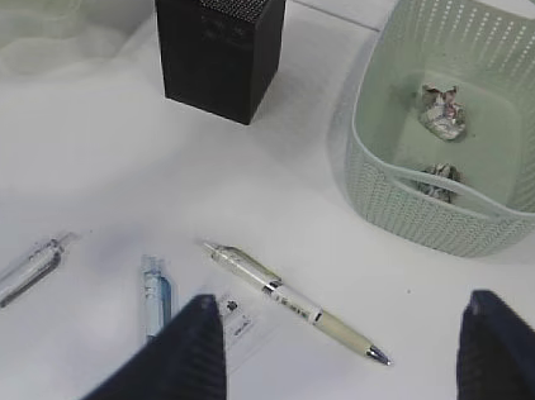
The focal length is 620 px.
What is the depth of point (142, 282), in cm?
40.9
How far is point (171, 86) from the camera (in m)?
0.485
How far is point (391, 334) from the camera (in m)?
0.416
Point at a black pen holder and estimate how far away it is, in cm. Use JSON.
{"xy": [221, 33], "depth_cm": 42.4}
